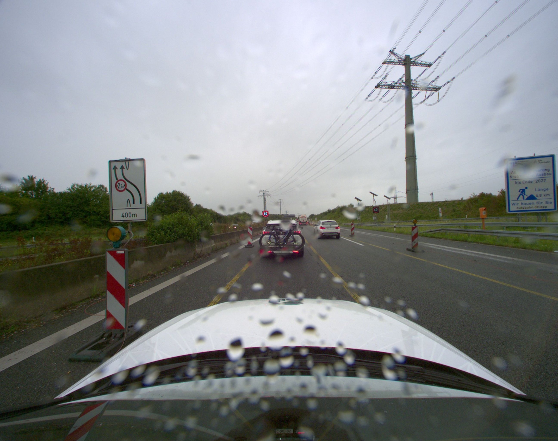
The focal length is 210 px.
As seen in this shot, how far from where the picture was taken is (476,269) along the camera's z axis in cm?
616

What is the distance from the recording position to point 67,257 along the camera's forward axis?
469 centimetres

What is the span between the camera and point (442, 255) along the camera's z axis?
8407mm

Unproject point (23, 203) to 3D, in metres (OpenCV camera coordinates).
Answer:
(-49.20, -2.91, 39.63)

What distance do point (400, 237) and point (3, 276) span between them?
62.3 ft

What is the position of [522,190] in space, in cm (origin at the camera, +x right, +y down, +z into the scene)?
(1824, -218, 1592)

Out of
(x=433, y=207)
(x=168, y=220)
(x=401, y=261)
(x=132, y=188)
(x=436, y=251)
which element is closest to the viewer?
(x=132, y=188)

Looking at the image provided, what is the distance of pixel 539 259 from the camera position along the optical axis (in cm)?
735

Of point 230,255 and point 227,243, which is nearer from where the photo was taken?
point 230,255

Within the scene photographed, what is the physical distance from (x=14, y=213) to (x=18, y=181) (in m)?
12.8

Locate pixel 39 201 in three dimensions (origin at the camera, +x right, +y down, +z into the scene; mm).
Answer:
(-49639, -3589, 42665)

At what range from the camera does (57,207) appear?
43.1 metres

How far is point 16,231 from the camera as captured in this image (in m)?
37.7

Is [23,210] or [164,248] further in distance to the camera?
[23,210]

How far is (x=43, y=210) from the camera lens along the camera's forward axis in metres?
43.8

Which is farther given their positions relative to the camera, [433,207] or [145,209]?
[433,207]

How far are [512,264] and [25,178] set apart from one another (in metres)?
77.0

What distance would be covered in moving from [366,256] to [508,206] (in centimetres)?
1609

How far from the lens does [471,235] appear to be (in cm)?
1407

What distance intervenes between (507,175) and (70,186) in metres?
73.9

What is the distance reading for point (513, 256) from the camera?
7982mm

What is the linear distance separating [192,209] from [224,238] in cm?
6350

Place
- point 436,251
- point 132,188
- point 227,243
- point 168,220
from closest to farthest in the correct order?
1. point 132,188
2. point 168,220
3. point 436,251
4. point 227,243
